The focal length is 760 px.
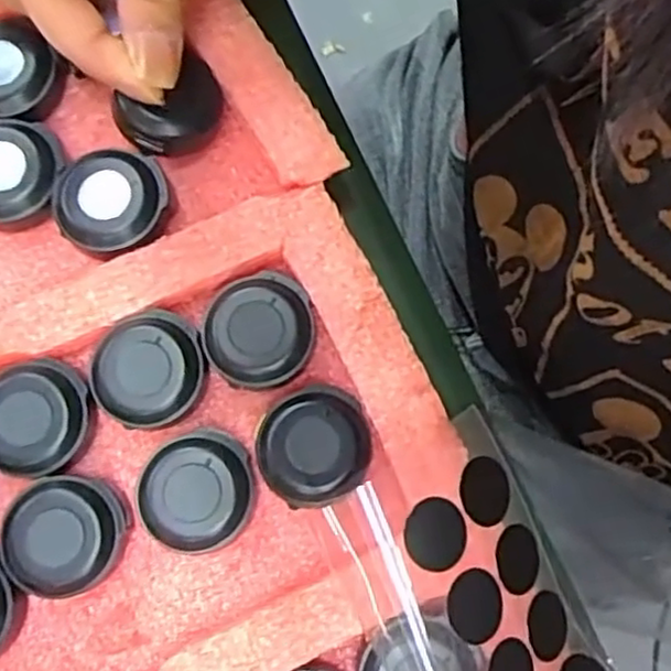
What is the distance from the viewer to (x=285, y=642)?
0.184 m

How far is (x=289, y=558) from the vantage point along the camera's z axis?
0.196 metres

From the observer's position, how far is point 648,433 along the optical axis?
0.253 metres

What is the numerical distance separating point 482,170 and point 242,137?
0.102 metres

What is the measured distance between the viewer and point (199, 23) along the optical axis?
0.214 meters

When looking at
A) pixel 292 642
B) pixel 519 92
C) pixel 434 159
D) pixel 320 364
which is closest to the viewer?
pixel 292 642

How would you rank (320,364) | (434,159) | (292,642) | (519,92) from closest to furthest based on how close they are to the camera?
(292,642), (320,364), (519,92), (434,159)

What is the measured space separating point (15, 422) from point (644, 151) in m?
0.163

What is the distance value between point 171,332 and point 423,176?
9.04 inches

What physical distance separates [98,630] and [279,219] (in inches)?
4.55

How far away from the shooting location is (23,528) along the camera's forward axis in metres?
0.188

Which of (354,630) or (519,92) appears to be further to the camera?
(519,92)

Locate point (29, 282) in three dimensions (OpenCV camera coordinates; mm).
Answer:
(-85, -15, 211)

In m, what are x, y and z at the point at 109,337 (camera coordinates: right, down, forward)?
(-0.059, 0.001, 0.198)

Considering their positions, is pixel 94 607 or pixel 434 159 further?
pixel 434 159

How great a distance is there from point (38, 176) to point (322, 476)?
0.367 ft

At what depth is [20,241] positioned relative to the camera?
0.214 m

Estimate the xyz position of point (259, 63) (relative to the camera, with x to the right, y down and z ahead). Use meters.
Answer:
(-0.021, -0.076, 0.213)

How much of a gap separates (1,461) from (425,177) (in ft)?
0.862

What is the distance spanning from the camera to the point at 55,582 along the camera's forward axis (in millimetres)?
186

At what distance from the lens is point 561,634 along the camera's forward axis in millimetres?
159

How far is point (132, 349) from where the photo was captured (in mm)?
196

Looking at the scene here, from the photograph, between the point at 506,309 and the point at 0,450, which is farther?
the point at 506,309
